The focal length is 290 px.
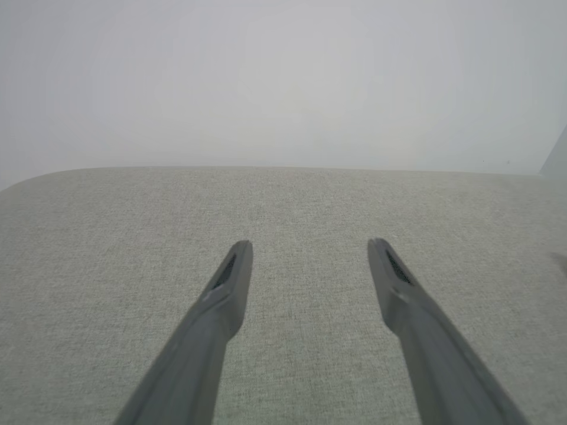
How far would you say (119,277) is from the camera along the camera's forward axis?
23.9cm

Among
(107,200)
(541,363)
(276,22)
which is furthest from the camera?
(276,22)

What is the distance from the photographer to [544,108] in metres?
0.57

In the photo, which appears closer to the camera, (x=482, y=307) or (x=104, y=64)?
(x=482, y=307)

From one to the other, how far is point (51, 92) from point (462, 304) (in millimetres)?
642

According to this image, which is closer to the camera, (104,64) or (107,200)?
(107,200)

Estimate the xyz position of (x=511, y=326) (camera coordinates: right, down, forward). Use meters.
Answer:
(0.165, 0.083, 0.195)

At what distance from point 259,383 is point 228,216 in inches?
6.67

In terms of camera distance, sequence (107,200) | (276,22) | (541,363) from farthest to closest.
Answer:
(276,22) > (107,200) > (541,363)

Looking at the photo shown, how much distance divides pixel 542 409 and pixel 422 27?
547mm

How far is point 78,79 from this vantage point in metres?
0.48

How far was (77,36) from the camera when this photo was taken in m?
0.45

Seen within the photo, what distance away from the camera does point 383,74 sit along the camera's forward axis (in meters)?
0.51

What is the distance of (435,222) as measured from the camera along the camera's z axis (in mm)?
295

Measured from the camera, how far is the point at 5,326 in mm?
208

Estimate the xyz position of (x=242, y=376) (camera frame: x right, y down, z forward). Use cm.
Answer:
(-2.4, 9.6, 17.5)

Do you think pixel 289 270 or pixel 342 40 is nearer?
pixel 289 270

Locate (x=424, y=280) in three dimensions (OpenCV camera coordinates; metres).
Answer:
(0.115, 0.055, 0.229)

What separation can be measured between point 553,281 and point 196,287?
30.0 centimetres

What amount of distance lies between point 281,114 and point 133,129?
0.26 metres

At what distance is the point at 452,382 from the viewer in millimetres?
54

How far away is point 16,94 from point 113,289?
0.47 metres

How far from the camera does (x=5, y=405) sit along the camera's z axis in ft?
0.54
